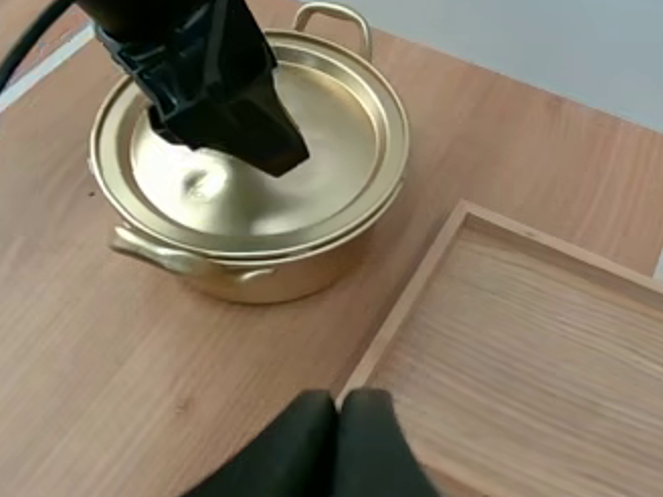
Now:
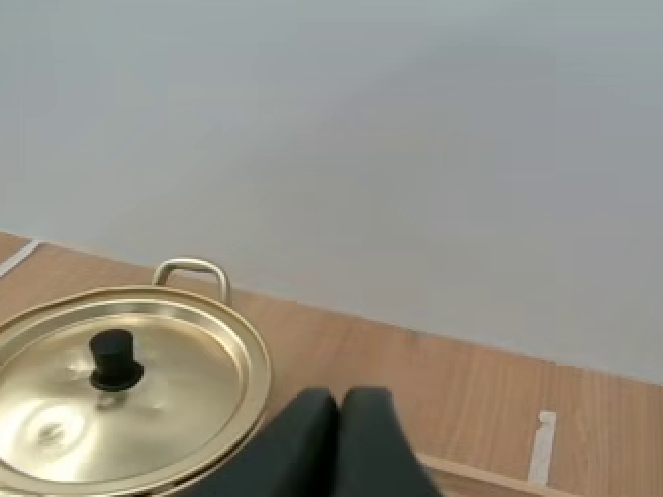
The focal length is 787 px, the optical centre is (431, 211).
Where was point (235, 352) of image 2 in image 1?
[373, 113]
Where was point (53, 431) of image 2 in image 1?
[198, 179]
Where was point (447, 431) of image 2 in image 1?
[579, 210]
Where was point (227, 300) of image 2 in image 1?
[367, 50]
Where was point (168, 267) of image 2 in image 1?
[309, 11]
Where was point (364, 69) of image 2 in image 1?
out of view
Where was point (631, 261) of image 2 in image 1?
out of view
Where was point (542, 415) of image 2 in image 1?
out of view
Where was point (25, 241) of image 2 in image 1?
out of view
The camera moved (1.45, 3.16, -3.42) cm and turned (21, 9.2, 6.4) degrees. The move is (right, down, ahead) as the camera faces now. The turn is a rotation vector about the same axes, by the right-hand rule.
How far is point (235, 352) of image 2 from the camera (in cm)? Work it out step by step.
Match in image 1: (373, 113)
Lens distortion: small
With the camera's turn undone = (373, 113) rotated by (-21, -9.2, -6.4) degrees = (245, 422)
Disparity in y = 422 - 352 = 70 px
Pixels from centre = 422 - 211 = 211 px
Depth = (focal length × move down - pixels from centre × move ahead) / disparity = (787 × 3.16 - 211 × (-3.42)) / 70 = (2486.92 - (-721.62)) / 70 = 3208.54 / 70 = 45.8 cm
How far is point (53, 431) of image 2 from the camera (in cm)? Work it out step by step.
Match in image 1: (198, 179)
Lens distortion: small
With the camera's turn undone = (198, 179) rotated by (-21, -9.2, -6.4) degrees = (46, 524)
Disparity in y = 524 - 431 = 93 px
Pixels from centre = 524 - 211 = 313 px
Depth = (focal length × move down - pixels from centre × move ahead) / disparity = (787 × 3.16 - 313 × (-3.42)) / 93 = (2486.92 - (-1070.46)) / 93 = 3557.38 / 93 = 38.3 cm
